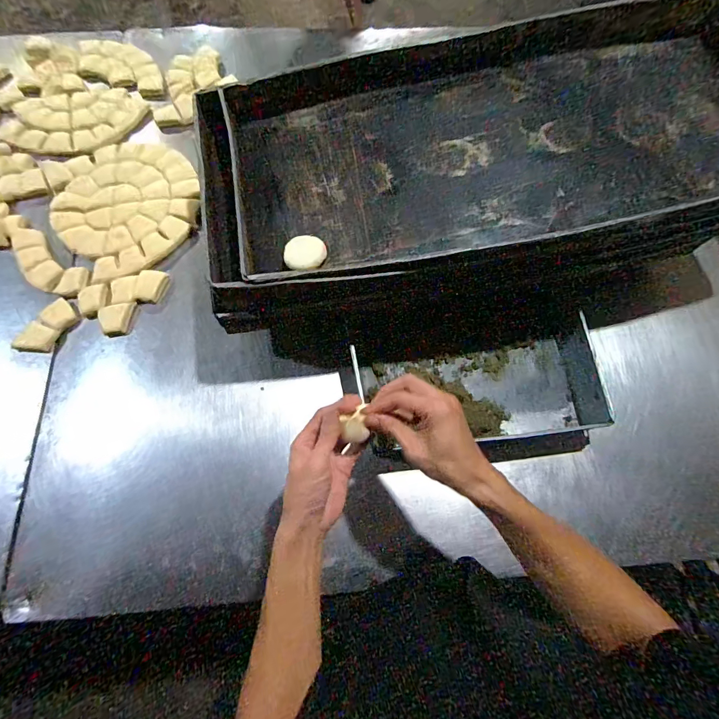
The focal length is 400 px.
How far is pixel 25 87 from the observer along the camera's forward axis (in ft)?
2.757

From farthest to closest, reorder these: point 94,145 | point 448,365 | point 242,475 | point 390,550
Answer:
point 94,145, point 448,365, point 242,475, point 390,550

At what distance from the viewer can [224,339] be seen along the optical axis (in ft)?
2.162

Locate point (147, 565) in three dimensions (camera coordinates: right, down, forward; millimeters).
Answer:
(-292, 285, 554)

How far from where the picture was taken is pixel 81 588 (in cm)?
54.7

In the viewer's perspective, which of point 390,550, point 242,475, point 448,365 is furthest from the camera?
point 448,365

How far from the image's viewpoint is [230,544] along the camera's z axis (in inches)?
22.16

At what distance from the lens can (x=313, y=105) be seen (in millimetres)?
637

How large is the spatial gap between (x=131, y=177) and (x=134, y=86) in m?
0.253

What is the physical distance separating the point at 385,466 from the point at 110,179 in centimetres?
73.8

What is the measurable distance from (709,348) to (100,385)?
3.325ft

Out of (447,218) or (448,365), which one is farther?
(448,365)

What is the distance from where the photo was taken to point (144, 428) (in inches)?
24.40

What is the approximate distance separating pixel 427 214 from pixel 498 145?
15.4 centimetres

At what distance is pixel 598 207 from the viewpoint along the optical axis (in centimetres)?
54.0

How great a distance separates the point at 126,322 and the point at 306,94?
0.472 m

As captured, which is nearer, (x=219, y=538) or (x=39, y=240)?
(x=219, y=538)

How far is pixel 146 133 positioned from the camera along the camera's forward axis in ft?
2.616

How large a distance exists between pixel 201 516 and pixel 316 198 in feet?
1.622

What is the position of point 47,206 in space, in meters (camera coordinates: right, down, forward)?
(-0.571, -0.279, 0.730)

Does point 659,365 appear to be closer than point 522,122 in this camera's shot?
No

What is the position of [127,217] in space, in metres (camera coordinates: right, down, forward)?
(-0.422, -0.257, 0.724)

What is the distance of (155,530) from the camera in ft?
1.871
